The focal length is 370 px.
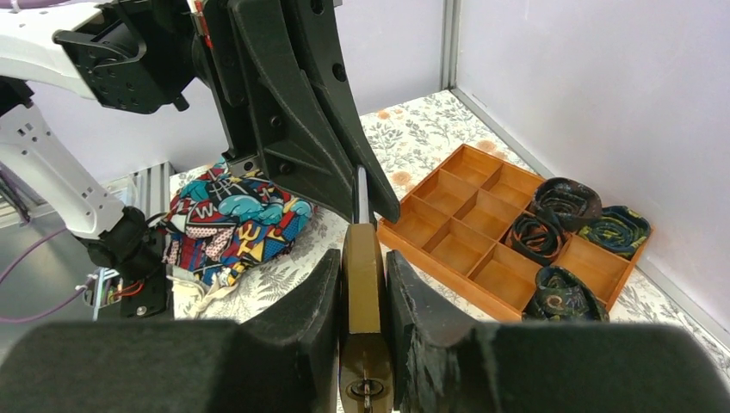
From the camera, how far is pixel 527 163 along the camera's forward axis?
75.5cm

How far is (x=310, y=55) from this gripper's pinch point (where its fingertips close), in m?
0.104

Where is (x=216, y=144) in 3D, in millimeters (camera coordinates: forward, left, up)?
(886, 363, 157)

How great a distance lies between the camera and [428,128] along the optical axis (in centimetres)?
85.2

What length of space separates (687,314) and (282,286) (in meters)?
0.602

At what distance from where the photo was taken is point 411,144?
0.820 m

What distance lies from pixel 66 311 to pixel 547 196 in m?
0.828

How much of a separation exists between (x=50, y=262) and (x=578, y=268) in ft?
3.048

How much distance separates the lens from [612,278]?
54.0cm

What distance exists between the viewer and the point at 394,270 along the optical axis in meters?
0.117

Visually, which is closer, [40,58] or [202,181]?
[40,58]

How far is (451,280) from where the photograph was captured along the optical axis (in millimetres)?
563

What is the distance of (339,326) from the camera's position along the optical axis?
10.5cm

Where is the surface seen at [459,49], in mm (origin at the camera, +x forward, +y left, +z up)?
(902, -221, 393)

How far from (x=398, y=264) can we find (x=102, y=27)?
28.8 centimetres

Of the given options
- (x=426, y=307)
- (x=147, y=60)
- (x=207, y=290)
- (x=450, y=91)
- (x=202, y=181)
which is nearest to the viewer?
(x=426, y=307)

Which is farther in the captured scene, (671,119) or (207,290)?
(207,290)

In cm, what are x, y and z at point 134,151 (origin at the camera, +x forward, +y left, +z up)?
(82.3, 52.1, 13.3)

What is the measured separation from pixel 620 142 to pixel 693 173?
10.8cm

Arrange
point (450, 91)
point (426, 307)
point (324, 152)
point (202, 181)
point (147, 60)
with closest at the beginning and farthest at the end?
point (426, 307) < point (324, 152) < point (147, 60) < point (202, 181) < point (450, 91)

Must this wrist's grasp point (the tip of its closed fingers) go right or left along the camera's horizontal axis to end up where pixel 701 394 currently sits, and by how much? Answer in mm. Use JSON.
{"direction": "right", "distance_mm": 28}

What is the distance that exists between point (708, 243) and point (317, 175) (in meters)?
0.562

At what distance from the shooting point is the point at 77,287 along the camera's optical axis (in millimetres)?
650

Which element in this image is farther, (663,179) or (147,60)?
(663,179)

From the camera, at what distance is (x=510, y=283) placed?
0.574 m

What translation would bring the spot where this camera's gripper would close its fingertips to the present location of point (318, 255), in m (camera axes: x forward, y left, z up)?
(0.500, 0.087, -0.060)

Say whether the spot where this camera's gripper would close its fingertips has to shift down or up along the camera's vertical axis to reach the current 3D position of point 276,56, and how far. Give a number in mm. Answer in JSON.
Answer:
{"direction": "up", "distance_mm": 90}
